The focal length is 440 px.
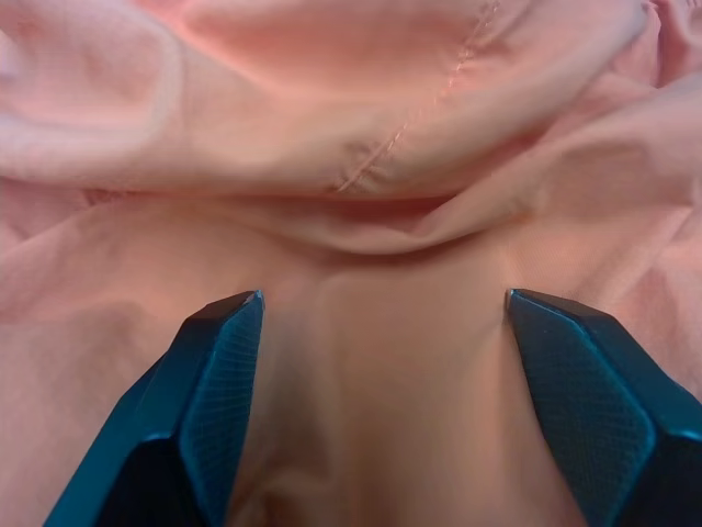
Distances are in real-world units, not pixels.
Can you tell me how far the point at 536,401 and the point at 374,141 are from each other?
0.062 metres

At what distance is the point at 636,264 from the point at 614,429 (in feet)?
0.162

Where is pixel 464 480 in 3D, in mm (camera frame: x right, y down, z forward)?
(23, 44, 86)

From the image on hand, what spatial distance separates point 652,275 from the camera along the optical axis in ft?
0.331

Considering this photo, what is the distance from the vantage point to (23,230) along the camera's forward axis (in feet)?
0.316

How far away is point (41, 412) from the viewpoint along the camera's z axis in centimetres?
7.7

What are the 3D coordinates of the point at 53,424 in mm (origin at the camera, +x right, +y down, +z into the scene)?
(-53, 29, 76)

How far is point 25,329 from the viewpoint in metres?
0.087

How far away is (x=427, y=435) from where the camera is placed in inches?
3.54

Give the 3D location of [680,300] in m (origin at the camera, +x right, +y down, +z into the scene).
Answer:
(0.074, 0.008, 0.096)

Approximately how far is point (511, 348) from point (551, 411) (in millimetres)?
17

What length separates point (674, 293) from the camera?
0.098m

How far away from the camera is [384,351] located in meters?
0.097

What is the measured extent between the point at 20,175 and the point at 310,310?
0.221ft

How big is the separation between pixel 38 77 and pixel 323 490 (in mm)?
106

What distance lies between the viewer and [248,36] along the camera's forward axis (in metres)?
0.090

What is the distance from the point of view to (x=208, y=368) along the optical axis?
0.068 m
